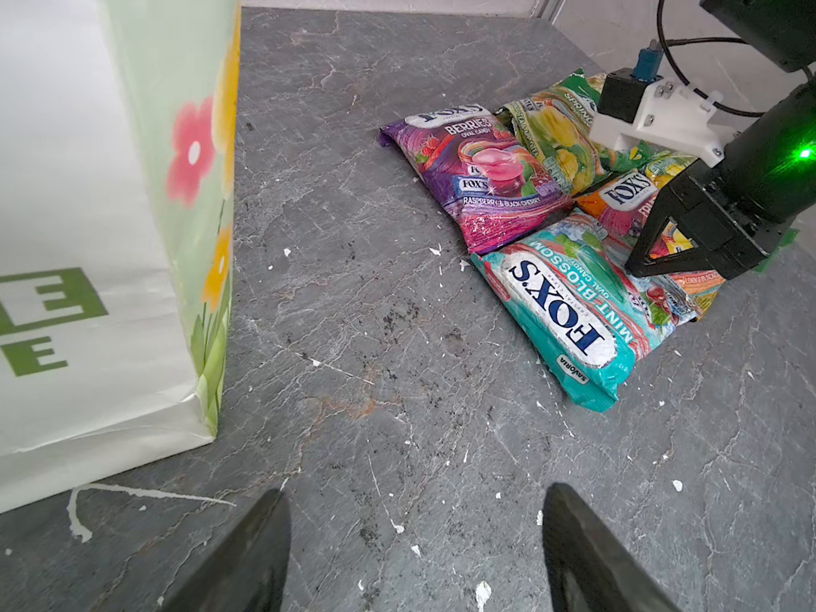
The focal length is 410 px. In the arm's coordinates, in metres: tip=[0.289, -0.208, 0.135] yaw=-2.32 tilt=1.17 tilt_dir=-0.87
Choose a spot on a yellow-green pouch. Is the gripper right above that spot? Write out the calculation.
Yellow-green pouch: pixel (553, 129)
Spot straight below the gripper: (339, 580)
Error right in the image ~ 0.166 m
Error up in the image ~ 0.350 m
Image right, in the arm's axes = (cos(yaw), sin(yaw)) = (cos(-2.32), sin(-2.32)) = (-0.681, -0.732)
Image up, in the arm's axes = (-sin(yaw), cos(yaw)) = (0.732, -0.681)
Move = error right * image right + error up * image up = 0.166 * (-0.681, -0.732) + 0.350 * (0.732, -0.681) = (0.143, -0.360) m
Goal = tip + move = (0.289, -0.208) + (0.143, -0.360) = (0.432, -0.568) m
Length of the move = sqrt(0.143**2 + (-0.360)**2) = 0.387 m
Lined up (within 0.02 m)? 0.387 >= 0.02, so no
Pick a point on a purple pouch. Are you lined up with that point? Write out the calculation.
Purple pouch: pixel (479, 181)
Spot straight below the gripper: (339, 580)
Error right in the image ~ 0.080 m
Error up in the image ~ 0.253 m
Image right, in the arm's axes = (cos(yaw), sin(yaw)) = (cos(-2.32), sin(-2.32)) = (-0.681, -0.732)
Image up, in the arm's axes = (-sin(yaw), cos(yaw)) = (0.732, -0.681)
Move = error right * image right + error up * image up = 0.080 * (-0.681, -0.732) + 0.253 * (0.732, -0.681) = (0.131, -0.231) m
Goal = tip + move = (0.289, -0.208) + (0.131, -0.231) = (0.420, -0.439) m
Length of the move = sqrt(0.131**2 + (-0.231)**2) = 0.266 m
Lined up (within 0.02 m)? 0.266 >= 0.02, so no
